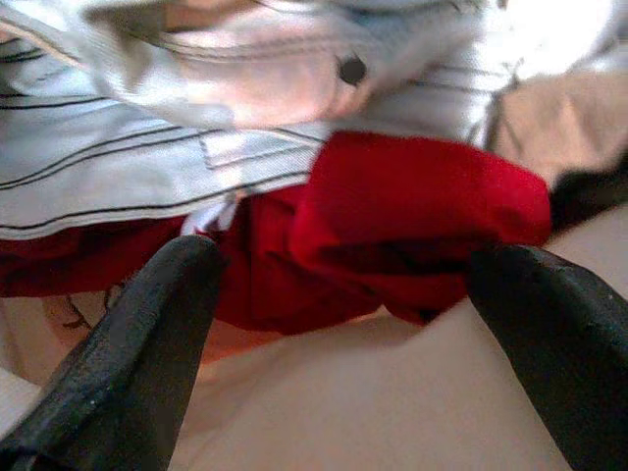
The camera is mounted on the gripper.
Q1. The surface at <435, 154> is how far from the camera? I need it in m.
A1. 0.104 m

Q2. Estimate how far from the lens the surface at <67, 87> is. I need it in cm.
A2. 13.2 cm

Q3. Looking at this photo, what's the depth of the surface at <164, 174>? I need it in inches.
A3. 5.1 in

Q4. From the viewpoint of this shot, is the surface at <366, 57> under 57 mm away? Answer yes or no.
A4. no

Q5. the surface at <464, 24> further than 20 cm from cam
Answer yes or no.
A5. no

